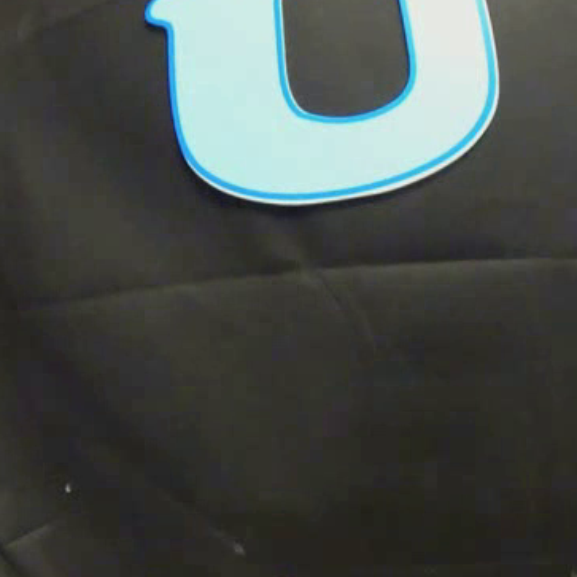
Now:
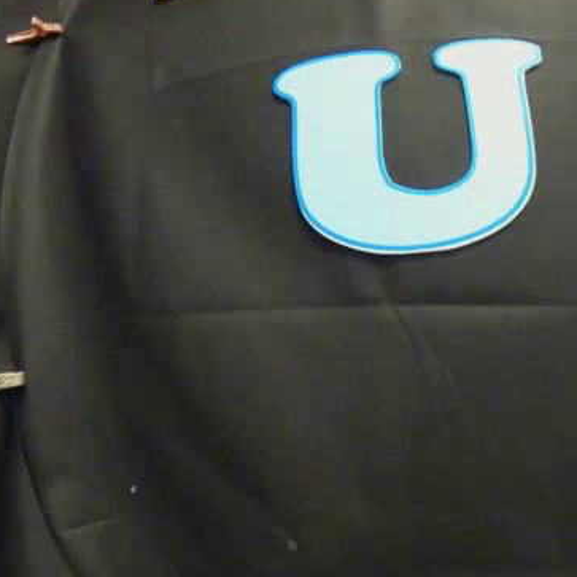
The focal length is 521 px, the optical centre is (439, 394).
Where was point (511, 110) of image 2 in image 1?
[462, 11]
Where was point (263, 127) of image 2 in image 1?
[138, 67]
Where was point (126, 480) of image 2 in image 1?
[57, 488]
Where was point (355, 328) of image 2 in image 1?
[272, 302]
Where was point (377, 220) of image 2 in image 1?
[284, 161]
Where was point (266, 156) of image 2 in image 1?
[143, 101]
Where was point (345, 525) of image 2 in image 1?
[296, 527]
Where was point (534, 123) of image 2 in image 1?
[495, 26]
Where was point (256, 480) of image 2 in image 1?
[189, 485]
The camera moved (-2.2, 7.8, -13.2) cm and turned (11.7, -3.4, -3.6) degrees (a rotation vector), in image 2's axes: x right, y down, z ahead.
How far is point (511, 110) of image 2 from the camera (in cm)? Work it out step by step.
Match in image 1: (462, 11)
Lens distortion: too large to triangulate
Depth by eye: about 51.9 cm
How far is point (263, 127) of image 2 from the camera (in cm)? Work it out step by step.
Match in image 1: (138, 67)
Lens distortion: too large to triangulate
Depth by eye: about 54.8 cm
